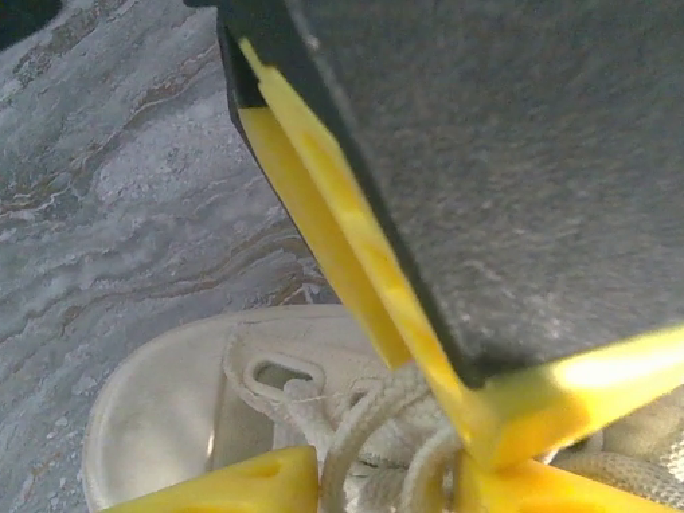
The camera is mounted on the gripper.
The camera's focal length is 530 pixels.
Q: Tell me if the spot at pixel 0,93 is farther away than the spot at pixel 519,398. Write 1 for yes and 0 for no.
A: 1
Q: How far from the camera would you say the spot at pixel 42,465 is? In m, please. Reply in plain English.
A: The distance between the lens and the spot at pixel 42,465 is 0.206 meters.
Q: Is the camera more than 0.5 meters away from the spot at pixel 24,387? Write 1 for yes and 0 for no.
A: 0
